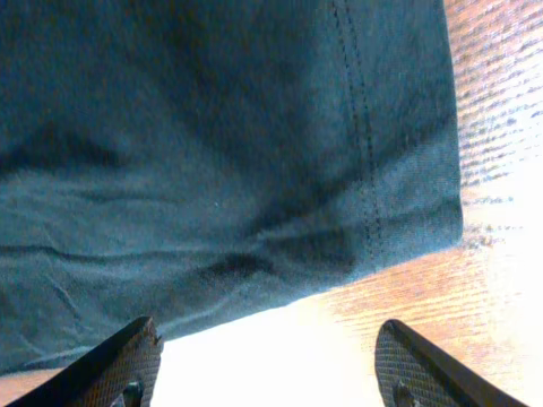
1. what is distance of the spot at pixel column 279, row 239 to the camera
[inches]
The distance between the lens and the spot at pixel column 279, row 239 is 5.1in.
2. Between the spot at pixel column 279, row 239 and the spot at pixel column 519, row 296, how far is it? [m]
Measured point to point, the spot at pixel column 519, row 296 and the spot at pixel column 279, row 239 are 0.083m apart.
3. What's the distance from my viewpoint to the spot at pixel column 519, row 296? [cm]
The z-distance from the camera to the spot at pixel column 519, row 296 is 12.4cm.
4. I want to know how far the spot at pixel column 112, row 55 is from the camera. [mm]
Measured from the camera, the spot at pixel column 112, row 55 is 112mm away.
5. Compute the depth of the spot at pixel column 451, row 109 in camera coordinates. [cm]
The spot at pixel column 451, row 109 appears at a camera distance of 9.7cm.
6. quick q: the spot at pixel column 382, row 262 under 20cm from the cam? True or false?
true
